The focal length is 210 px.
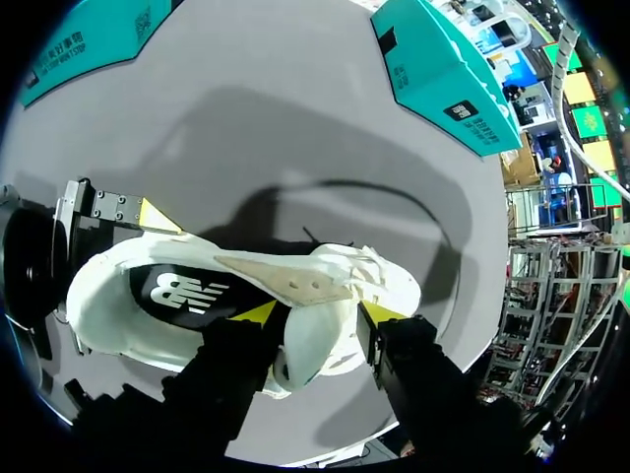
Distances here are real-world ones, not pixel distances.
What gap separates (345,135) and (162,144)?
0.204 meters

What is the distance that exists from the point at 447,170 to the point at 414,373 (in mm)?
377

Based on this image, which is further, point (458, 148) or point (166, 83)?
point (458, 148)

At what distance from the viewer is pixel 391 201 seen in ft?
0.845

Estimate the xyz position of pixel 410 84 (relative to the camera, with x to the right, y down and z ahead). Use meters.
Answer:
(0.145, -0.222, 0.244)

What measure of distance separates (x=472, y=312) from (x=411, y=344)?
48.0cm

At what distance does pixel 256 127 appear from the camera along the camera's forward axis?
19.1 centimetres

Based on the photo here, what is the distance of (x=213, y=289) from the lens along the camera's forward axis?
132 millimetres

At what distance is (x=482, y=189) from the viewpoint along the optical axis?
40.9 centimetres

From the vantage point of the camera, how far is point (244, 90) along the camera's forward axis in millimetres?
185

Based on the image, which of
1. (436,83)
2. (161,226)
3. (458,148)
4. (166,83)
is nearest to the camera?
(161,226)

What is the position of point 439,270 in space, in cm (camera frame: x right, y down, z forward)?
(20.4, 7.2, 30.1)

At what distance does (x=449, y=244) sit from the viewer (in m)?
0.316

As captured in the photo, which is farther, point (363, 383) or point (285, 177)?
point (363, 383)

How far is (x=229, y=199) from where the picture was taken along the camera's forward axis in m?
0.179

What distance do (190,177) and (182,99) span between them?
0.310 feet

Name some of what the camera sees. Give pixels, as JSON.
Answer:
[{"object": "tongue", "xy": [318, 348]}]

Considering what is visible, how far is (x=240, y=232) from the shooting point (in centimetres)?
18.2
